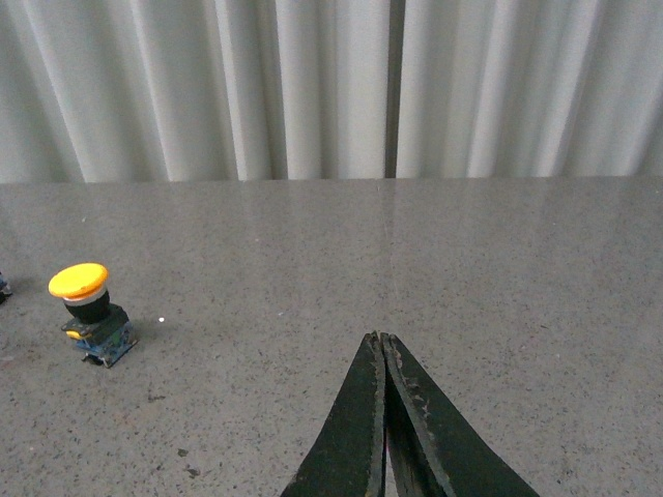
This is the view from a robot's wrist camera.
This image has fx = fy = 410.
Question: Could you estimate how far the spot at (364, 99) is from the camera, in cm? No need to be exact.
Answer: 62 centimeters.

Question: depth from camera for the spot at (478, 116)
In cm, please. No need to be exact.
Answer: 63 centimeters.

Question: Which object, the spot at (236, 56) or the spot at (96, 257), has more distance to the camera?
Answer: The spot at (236, 56).

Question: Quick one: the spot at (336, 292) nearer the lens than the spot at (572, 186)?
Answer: Yes.

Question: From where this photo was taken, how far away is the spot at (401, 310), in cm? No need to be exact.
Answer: 38 centimeters.

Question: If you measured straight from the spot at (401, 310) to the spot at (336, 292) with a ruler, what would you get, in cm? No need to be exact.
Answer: 7 centimeters.

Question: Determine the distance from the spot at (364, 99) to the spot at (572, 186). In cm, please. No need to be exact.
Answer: 35 centimeters.

